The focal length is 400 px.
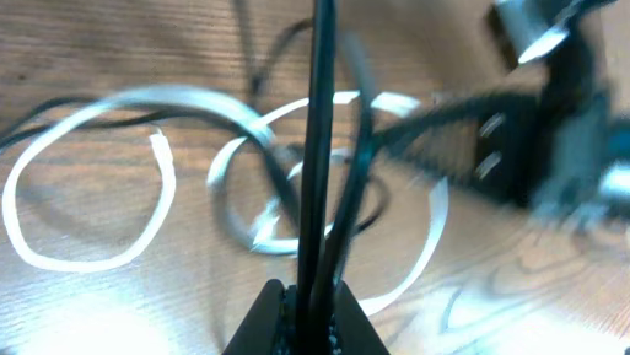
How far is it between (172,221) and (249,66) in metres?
0.134

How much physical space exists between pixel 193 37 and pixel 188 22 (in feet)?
0.037

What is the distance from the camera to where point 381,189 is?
402 millimetres

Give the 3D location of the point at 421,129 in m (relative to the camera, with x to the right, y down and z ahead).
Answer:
(0.060, -0.027, 0.225)

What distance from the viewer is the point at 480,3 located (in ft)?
1.683

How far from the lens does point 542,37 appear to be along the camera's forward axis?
0.208 meters

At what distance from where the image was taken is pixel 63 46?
242 mm

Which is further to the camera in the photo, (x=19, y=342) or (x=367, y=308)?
(x=367, y=308)

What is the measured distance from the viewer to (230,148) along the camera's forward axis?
307 mm

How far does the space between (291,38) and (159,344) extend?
25.9cm

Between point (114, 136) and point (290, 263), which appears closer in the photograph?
point (114, 136)

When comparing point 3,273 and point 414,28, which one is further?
point 414,28

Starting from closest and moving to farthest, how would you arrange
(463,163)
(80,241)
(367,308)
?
(463,163), (80,241), (367,308)

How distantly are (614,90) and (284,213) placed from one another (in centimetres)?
76.6

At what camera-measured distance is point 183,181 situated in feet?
0.939

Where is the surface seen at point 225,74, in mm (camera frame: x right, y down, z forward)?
(-70, -80, 305)

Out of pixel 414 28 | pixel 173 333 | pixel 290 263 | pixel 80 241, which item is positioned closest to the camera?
pixel 80 241

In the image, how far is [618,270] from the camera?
0.762m

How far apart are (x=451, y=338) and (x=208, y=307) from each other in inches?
11.85

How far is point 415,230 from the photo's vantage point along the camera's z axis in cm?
43.2

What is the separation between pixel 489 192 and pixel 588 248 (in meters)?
0.621

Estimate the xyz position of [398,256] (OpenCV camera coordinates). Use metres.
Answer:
(0.086, 0.080, 0.416)

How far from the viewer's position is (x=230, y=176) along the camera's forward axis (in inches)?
12.08
